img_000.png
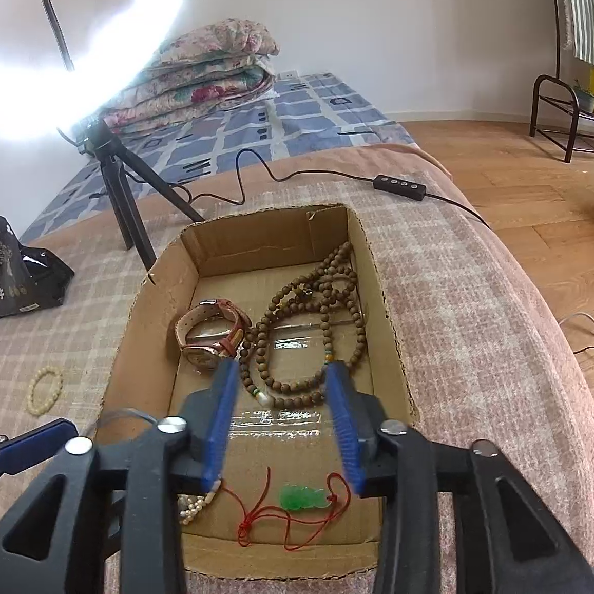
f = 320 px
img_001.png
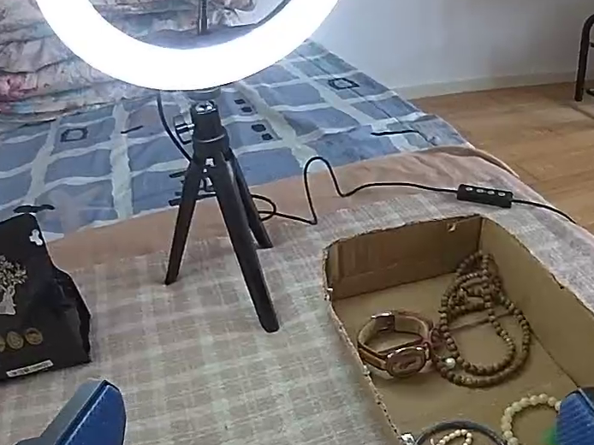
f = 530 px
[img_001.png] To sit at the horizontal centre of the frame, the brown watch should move left.
